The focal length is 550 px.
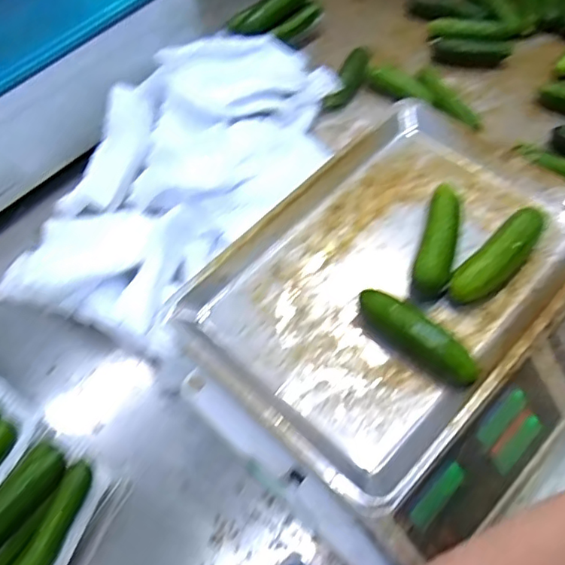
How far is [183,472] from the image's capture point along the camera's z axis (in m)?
0.590

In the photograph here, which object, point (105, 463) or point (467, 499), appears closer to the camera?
point (467, 499)

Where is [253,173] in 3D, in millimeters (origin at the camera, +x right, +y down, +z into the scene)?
(-37, -137, 701)

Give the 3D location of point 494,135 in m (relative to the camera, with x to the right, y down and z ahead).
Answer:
(0.317, -0.219, 0.829)

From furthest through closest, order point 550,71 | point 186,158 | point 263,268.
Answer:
point 550,71
point 186,158
point 263,268

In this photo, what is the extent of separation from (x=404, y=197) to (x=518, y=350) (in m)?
0.186

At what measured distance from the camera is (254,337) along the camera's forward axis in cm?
46.2

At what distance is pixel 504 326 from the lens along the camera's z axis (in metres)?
0.444

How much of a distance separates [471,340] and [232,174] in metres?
0.377

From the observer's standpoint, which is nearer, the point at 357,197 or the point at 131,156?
the point at 357,197

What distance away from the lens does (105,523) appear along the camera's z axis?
572 mm

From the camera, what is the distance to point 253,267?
496 millimetres

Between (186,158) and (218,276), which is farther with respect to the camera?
(186,158)

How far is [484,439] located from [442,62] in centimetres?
65.2

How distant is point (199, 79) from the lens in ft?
2.500

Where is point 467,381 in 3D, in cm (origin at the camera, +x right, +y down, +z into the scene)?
(13.8, 7.4, 41.1)

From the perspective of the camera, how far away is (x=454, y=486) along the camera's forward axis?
0.433m

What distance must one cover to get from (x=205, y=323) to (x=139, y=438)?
0.705ft

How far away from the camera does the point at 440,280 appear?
1.530 feet

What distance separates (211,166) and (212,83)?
0.489 ft

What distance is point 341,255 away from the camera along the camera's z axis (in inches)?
19.60

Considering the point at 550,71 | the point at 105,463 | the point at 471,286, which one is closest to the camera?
the point at 471,286

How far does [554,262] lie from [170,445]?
16.78 inches
